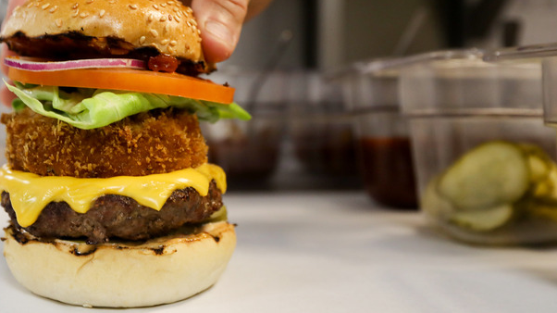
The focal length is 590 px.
depth from camera for the melted cheese slice at pixel <95, 188> 25.6cm or so.
Estimate depth: the burger at pixel <113, 150>. About 26.3cm from the camera.
Give me the range from the camera to pixel <119, 233>. The camera is 26.3cm from pixel <119, 233>.
What's the depth of the tomato slice at pixel <129, 82> in this frame? Estimated at 25.4cm.
In this image, which is closer: the beef patty at pixel <121, 216> or pixel <497, 175>? Looks like the beef patty at pixel <121, 216>.
How far into the scene is the toasted bottom bun at pixel <122, 268>, counting from the camera? Somewhere near 25.4cm.
Pixel <143, 176> is less than 50cm from camera, true? (Y/N) Y
